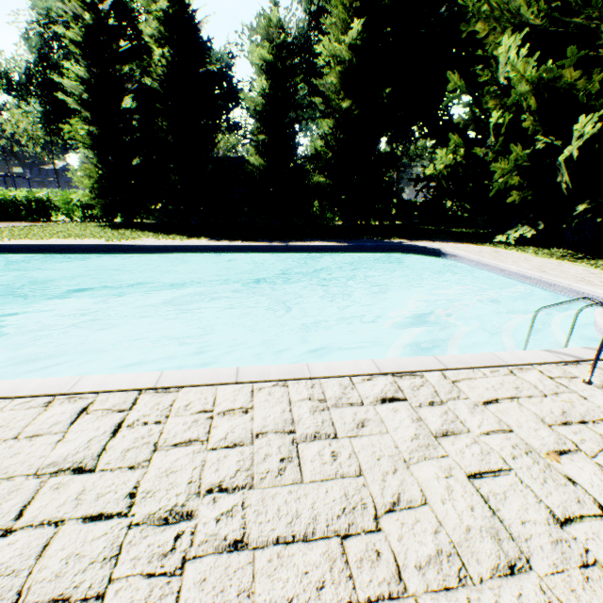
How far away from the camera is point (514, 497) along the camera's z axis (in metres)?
2.12

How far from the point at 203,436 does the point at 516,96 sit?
14669mm

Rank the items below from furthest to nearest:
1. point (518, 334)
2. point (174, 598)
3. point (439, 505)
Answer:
point (518, 334) > point (439, 505) > point (174, 598)

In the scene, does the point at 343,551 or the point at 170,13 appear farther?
the point at 170,13

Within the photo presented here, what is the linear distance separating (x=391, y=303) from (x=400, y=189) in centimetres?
7269

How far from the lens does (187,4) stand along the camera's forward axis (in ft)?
50.8

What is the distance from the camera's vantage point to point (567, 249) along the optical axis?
13.3 metres

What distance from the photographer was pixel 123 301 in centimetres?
1269

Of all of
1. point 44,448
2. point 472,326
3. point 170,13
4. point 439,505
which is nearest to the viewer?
point 439,505

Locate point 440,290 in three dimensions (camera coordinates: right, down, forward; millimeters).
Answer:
(5985, -467, 12984)

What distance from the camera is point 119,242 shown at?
12.5 meters

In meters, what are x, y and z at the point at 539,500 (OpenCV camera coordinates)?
(1.66, 1.39, 2.10)

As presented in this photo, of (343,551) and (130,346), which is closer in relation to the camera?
(343,551)

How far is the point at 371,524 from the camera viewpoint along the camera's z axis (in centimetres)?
192

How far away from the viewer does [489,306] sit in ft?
34.3

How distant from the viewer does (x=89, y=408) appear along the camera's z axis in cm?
289

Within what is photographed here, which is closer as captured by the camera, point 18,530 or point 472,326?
point 18,530

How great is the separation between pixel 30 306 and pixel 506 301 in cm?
1778

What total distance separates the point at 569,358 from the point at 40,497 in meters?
5.65

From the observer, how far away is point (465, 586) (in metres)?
1.62

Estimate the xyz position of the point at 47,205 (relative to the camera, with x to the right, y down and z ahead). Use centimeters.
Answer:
(-1708, -643, 2028)

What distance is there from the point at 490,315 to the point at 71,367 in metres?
13.2

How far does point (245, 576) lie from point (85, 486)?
1.32m
